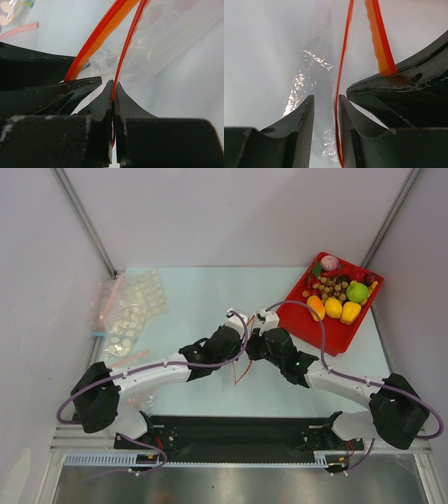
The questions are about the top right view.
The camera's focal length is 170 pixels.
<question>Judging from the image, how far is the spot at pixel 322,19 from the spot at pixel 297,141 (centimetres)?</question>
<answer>Roughly 27.4 cm.</answer>
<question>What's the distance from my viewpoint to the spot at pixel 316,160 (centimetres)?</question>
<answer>Roughly 27.0 cm.</answer>
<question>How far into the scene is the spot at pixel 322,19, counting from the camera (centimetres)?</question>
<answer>Roughly 30.1 cm.</answer>
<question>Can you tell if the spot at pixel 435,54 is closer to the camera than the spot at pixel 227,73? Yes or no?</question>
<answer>Yes.</answer>
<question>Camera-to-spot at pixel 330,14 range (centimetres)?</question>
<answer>Roughly 30.3 cm.</answer>
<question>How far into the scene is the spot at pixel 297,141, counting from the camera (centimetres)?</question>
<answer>Roughly 6.6 cm.</answer>
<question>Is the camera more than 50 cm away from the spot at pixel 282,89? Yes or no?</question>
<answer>No.</answer>
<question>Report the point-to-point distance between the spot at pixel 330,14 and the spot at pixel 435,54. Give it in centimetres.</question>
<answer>Roughly 24.8 cm.</answer>
